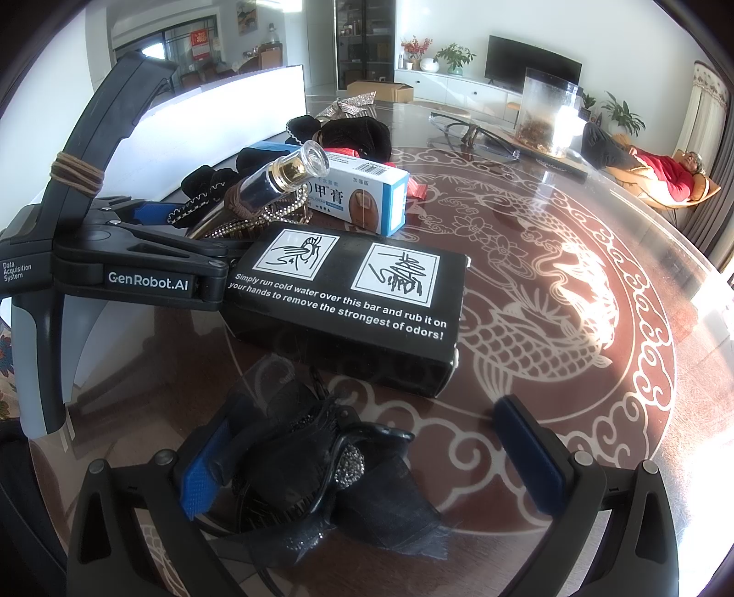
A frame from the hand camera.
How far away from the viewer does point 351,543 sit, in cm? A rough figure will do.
8
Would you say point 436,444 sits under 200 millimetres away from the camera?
Yes.
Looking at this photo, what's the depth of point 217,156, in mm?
212
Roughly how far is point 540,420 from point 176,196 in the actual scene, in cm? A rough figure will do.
31
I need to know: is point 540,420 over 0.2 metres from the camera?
No.
